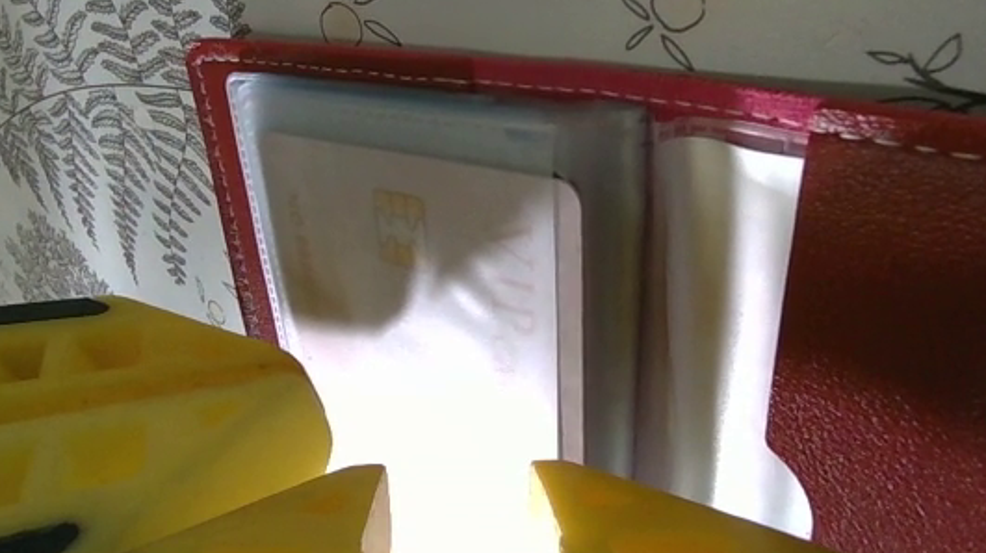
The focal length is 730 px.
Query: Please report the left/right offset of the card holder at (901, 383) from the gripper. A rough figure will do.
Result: 2in right.
